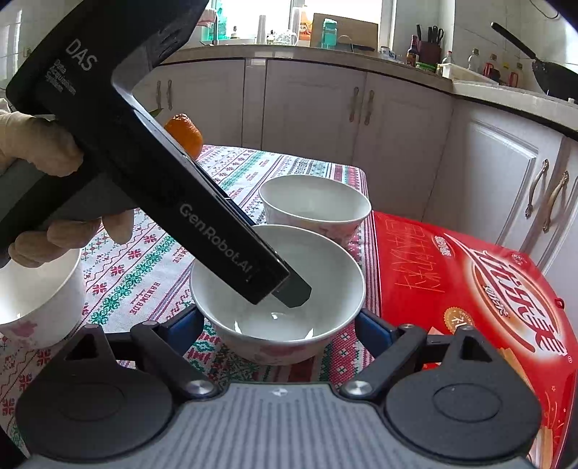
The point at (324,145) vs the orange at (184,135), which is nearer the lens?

The orange at (184,135).

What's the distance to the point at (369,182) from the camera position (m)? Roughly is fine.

~1.07 m.

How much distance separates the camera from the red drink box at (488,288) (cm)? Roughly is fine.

~26 cm.

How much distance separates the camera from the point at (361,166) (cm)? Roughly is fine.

~104 cm.

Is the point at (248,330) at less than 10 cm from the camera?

No.

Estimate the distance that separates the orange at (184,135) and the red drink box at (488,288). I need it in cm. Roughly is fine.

~51 cm.

